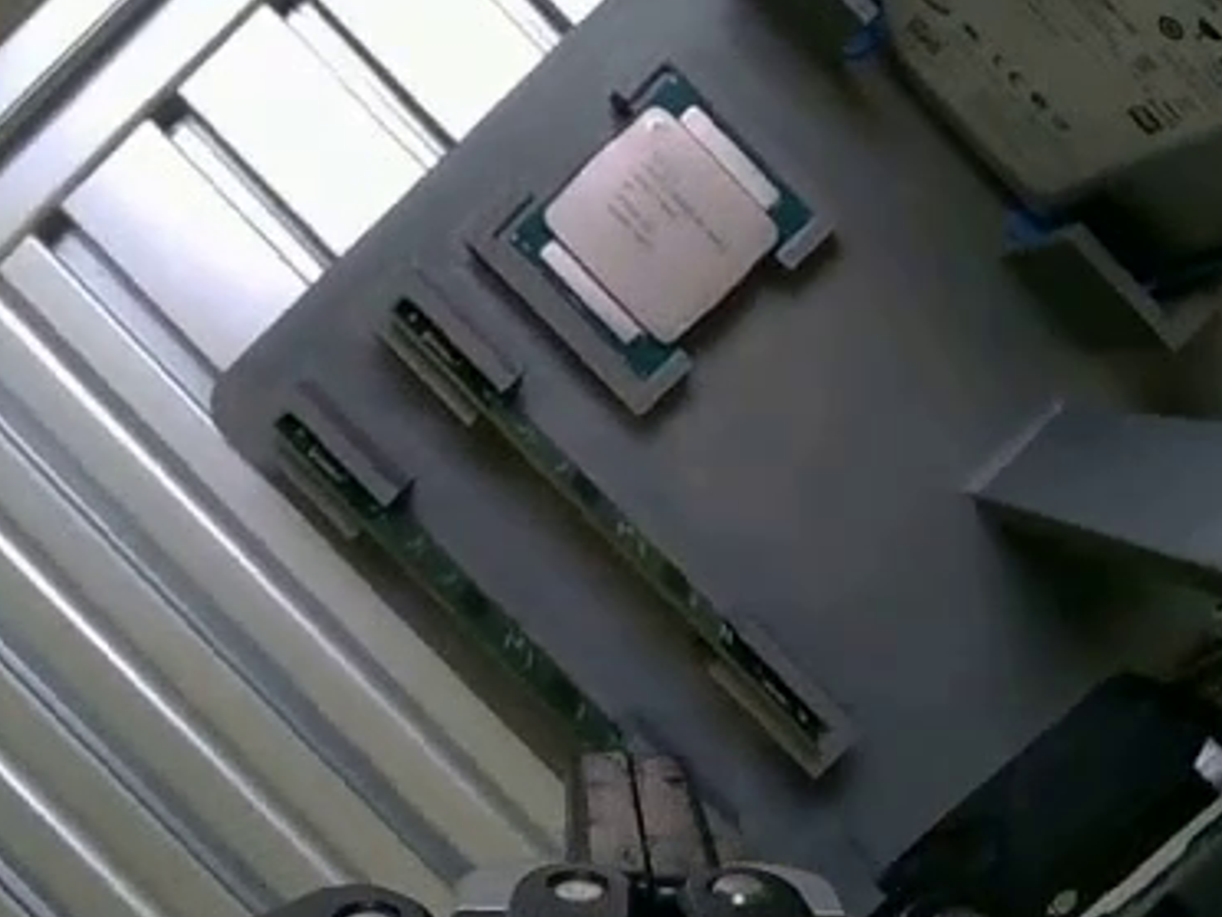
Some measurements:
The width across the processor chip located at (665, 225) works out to 4.3 centimeters.
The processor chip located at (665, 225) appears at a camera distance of 29.0 centimeters.
